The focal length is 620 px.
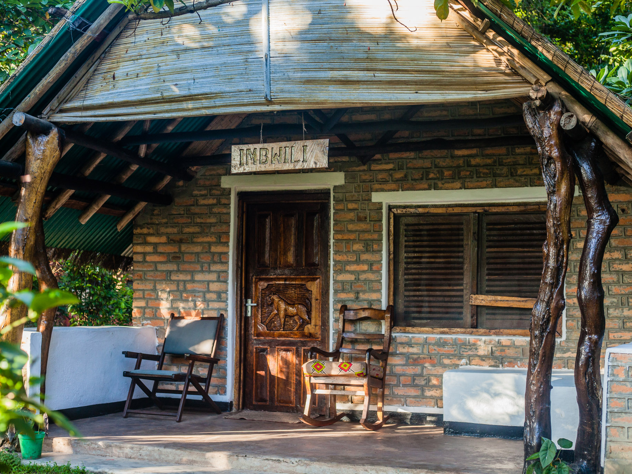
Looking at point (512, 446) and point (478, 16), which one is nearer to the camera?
point (478, 16)

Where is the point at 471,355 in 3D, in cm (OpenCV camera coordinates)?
(138, 105, 550)

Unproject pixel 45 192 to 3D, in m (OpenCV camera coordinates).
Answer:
(-2.20, -0.36, 5.00)

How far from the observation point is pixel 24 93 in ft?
14.9

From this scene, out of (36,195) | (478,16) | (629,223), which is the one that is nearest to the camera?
(478,16)

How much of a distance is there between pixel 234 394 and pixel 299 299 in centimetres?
114

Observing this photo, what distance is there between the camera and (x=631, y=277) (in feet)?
17.0

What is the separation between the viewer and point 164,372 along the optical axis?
5.44 m

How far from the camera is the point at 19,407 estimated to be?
4.58ft

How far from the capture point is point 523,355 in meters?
5.35

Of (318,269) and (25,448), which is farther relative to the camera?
(318,269)

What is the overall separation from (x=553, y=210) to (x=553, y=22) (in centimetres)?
805

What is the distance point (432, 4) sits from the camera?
3.85 m

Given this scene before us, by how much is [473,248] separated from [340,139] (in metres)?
1.59

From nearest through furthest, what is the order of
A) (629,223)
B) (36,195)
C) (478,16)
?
(478,16) → (36,195) → (629,223)

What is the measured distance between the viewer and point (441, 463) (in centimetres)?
401

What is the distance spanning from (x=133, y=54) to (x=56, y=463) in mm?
2933

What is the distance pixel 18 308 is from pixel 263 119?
10.5 ft

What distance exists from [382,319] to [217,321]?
164 centimetres

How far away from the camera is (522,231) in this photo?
559 centimetres

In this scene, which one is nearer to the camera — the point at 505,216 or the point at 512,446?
the point at 512,446

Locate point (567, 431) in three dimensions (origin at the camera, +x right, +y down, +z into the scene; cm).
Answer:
(174, 134, 429)

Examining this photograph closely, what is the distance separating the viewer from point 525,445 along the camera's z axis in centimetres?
359
